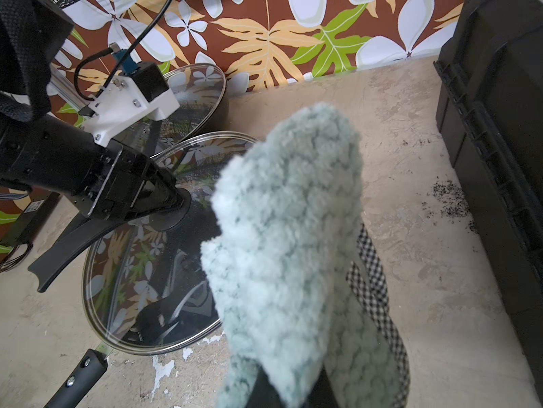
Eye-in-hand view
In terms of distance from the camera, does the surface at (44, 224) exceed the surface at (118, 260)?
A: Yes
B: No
A
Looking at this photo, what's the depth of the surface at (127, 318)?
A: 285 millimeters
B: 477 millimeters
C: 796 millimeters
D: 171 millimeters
A
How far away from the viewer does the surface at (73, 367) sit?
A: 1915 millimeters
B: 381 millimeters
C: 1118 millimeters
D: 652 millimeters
B
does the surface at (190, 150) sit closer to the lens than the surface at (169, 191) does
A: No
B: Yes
A
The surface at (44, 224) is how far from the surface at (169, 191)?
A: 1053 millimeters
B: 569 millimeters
B
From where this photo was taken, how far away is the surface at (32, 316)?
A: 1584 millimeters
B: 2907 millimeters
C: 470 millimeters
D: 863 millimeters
C
